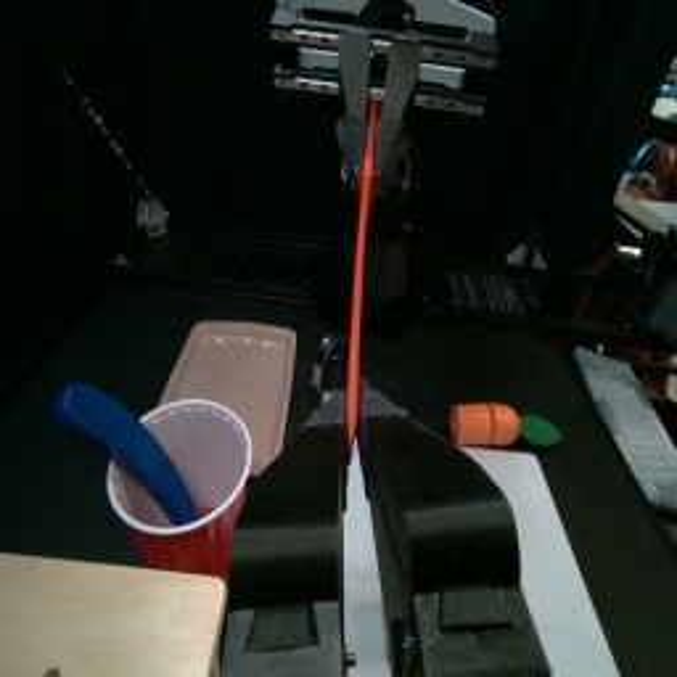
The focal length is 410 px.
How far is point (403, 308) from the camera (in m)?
0.70
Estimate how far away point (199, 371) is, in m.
0.56
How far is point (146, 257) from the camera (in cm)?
80.9
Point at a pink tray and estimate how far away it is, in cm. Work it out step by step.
Location: (244, 368)
Edge pixels: (169, 386), (287, 403)
Span in the image = √((287 − 169)² + (403 − 386)²) = 119 px
Actual span ≈ 15.4 cm
Distance = focal length × actual span ÷ span in the image = 410 × 15.4 ÷ 119 = 53.1 cm
